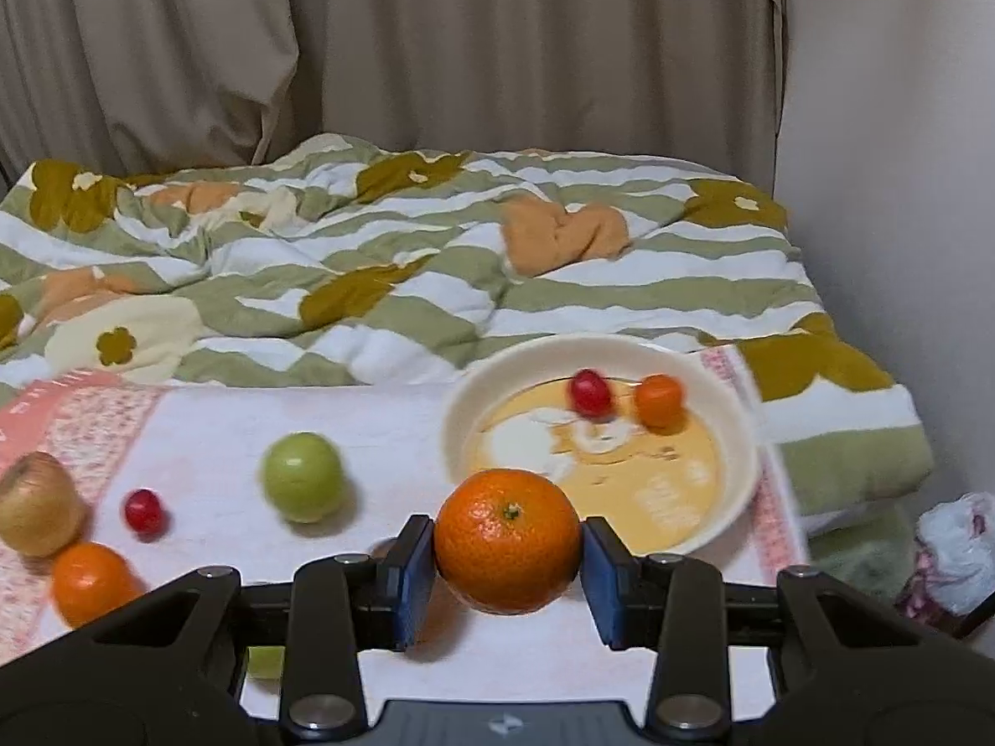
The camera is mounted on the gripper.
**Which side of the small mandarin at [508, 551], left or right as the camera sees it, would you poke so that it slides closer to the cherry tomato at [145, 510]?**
right

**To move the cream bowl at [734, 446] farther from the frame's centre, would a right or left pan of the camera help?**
left

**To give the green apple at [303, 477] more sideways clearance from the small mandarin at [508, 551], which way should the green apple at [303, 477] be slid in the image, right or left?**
left

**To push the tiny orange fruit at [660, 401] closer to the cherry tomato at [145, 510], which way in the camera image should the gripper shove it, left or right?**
left

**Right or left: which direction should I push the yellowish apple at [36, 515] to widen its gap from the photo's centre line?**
left

